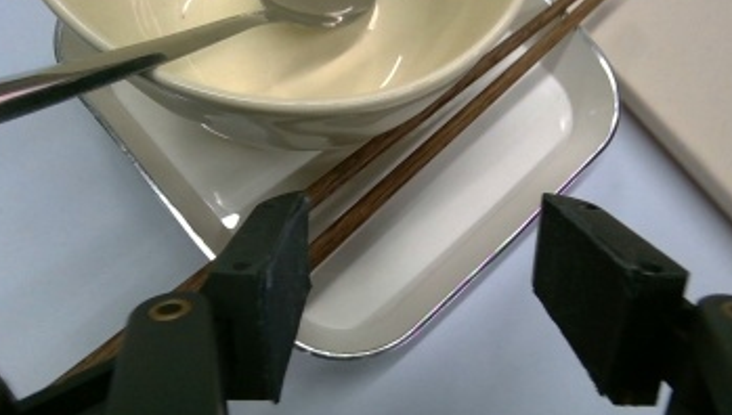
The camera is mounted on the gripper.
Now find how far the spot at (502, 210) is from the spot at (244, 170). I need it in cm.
9.0 cm
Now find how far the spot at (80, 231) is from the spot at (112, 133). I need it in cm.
3.5 cm
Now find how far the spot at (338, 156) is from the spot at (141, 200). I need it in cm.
6.6 cm
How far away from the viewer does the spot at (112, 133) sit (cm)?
13.7 cm
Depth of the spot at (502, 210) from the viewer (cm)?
16.0 cm
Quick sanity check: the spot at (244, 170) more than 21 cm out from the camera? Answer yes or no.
no
